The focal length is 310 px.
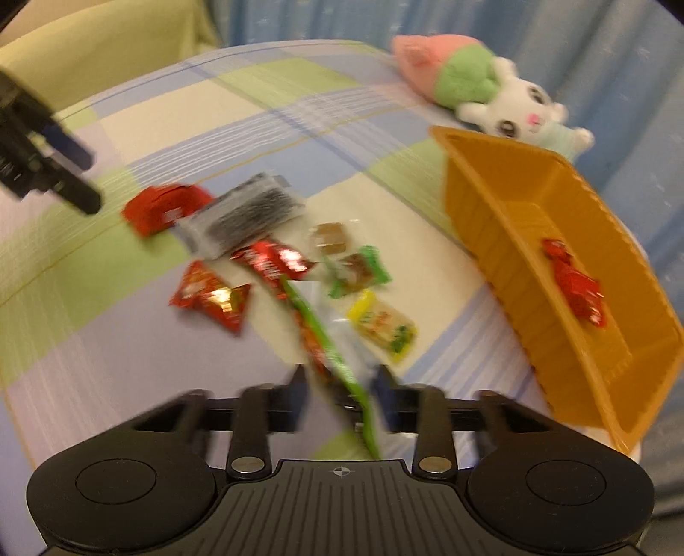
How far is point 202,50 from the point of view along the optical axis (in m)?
0.928

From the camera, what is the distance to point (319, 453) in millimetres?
149

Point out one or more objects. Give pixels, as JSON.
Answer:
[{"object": "orange tray", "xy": [505, 239]}, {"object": "green-edged clear snack bag", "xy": [329, 347]}]

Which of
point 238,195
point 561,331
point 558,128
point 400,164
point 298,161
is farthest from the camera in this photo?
point 558,128

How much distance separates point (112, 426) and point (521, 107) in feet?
1.717

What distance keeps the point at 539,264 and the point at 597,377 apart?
2.90 inches

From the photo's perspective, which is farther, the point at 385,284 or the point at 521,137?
the point at 521,137

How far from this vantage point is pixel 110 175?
220 millimetres

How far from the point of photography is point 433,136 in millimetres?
216

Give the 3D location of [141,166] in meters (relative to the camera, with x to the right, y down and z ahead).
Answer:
(-0.182, -0.118, 0.233)

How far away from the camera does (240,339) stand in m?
0.173

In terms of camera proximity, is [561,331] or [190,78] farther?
[190,78]

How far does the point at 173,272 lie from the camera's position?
186 mm

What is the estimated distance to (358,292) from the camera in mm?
204

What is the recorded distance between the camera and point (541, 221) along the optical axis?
304 millimetres

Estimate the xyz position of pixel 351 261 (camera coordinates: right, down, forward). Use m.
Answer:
(0.007, -0.022, 0.204)

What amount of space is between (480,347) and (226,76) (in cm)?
46.2

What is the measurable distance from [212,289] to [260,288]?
3.3cm
